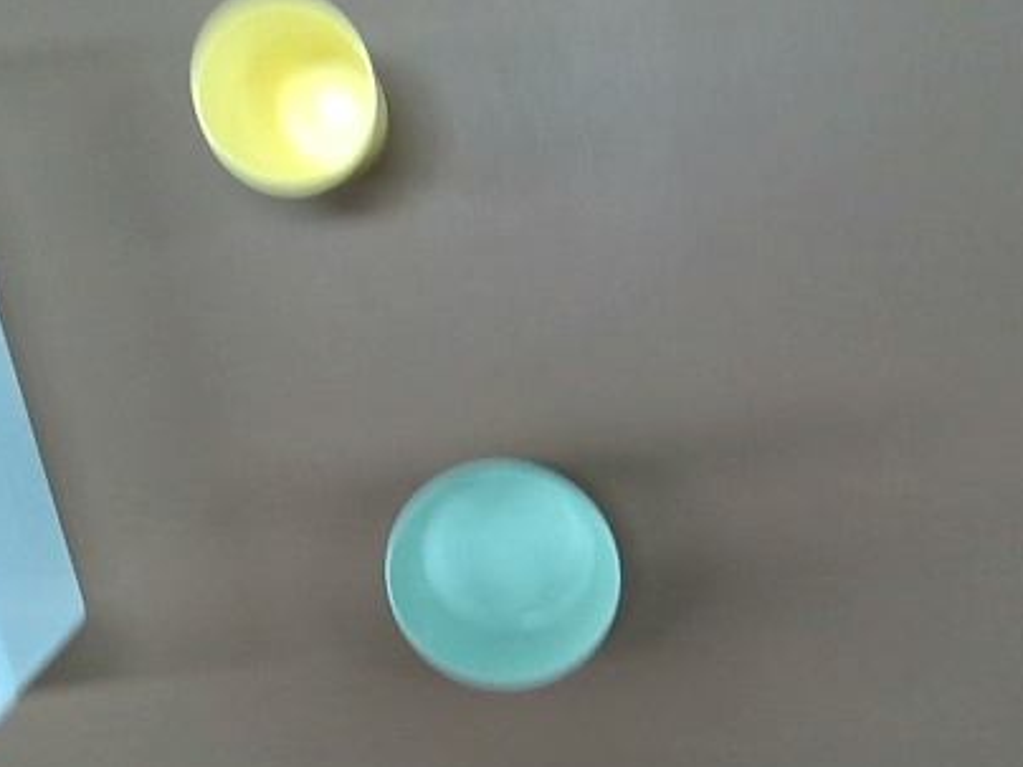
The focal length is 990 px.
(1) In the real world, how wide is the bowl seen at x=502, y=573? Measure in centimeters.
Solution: That'd be about 13 cm.
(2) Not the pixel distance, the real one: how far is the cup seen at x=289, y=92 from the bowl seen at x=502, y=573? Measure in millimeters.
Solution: Best guess: 269 mm.
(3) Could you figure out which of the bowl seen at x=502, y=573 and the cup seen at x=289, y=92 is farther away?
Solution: That would be the bowl.
